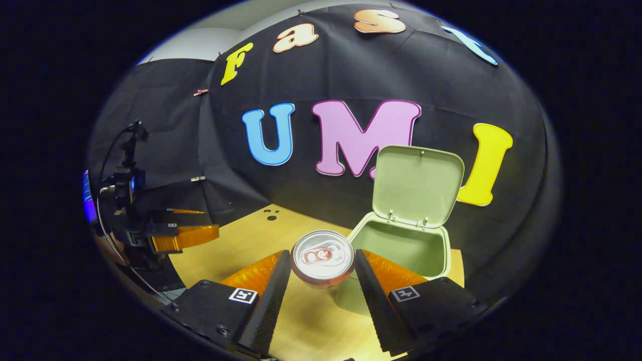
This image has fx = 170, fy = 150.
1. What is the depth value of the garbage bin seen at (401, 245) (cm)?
37.6 cm
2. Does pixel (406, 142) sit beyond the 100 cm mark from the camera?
nope
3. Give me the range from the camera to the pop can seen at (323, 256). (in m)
0.121 m
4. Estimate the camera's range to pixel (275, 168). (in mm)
747 mm
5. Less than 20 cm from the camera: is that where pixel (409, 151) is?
nope
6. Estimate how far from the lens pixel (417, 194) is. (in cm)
29.7 cm
